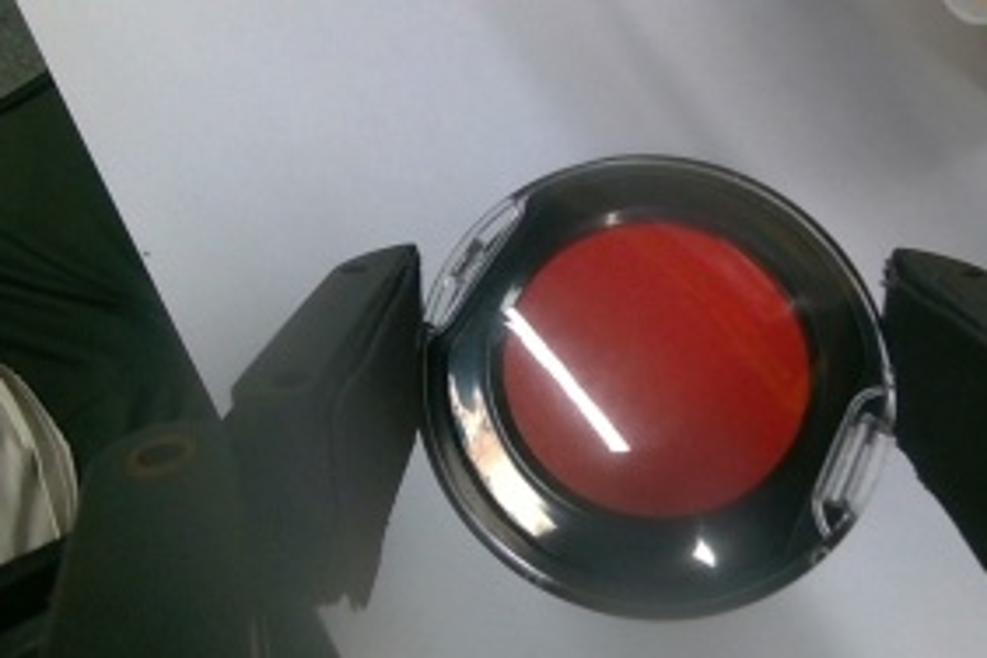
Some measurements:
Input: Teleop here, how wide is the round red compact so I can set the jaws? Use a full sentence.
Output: The round red compact measures 5.5 cm across.
